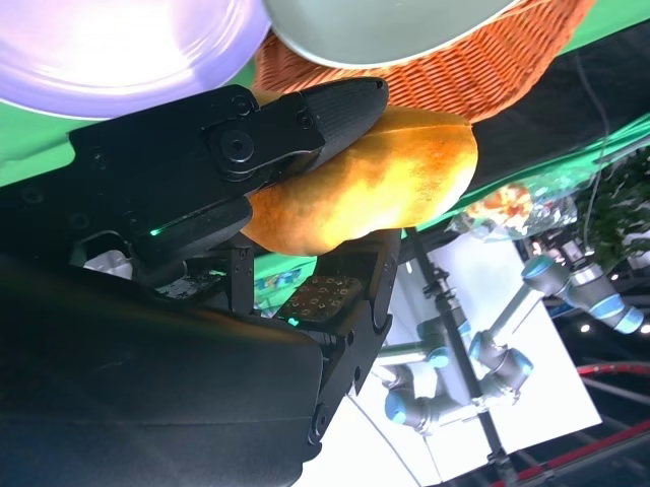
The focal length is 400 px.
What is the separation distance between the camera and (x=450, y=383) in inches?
65.09

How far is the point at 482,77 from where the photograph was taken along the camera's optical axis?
419mm

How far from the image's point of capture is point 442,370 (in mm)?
1672

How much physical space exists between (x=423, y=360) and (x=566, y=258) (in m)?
0.606

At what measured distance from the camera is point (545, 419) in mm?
1774

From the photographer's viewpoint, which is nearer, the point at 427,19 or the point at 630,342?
the point at 427,19

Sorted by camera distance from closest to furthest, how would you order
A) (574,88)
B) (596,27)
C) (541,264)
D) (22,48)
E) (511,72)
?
(22,48), (511,72), (596,27), (574,88), (541,264)

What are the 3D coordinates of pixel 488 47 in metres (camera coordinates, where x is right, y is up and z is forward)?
(0.164, 0.202, 0.405)

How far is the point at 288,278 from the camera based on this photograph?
1.041 meters

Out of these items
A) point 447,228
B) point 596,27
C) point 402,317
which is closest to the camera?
point 596,27

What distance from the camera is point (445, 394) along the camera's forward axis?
1663 mm

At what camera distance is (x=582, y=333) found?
15.983 feet

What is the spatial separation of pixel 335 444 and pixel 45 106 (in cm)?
204.2

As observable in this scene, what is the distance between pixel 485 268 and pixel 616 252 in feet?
9.329

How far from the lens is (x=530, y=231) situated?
0.979m

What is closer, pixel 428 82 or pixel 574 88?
pixel 428 82

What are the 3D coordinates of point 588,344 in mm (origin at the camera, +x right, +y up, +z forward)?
(3198, -1268, 4822)

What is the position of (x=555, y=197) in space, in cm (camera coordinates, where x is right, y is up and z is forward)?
(54.6, 10.8, 94.9)

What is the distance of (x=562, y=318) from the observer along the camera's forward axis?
4.958 meters

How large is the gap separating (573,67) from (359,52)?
804mm

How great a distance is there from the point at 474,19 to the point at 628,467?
14.235 feet

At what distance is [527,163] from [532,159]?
0.014 meters

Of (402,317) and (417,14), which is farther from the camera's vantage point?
(402,317)
